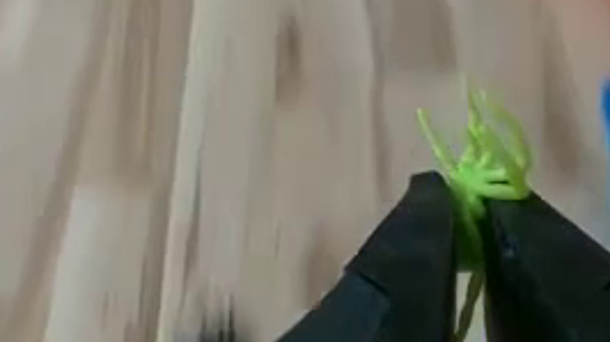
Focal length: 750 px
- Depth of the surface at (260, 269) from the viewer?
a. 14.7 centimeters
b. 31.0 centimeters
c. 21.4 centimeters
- b
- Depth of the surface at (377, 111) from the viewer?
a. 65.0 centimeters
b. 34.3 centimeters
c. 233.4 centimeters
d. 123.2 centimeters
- b
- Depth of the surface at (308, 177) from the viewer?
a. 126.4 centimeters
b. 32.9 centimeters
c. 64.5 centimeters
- b
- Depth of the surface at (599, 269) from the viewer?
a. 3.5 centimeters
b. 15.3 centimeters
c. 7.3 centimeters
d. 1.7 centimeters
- c
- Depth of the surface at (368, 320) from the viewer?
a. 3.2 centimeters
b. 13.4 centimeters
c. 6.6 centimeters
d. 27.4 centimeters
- c
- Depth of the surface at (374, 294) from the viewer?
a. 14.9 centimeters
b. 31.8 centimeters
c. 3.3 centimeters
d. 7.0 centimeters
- d
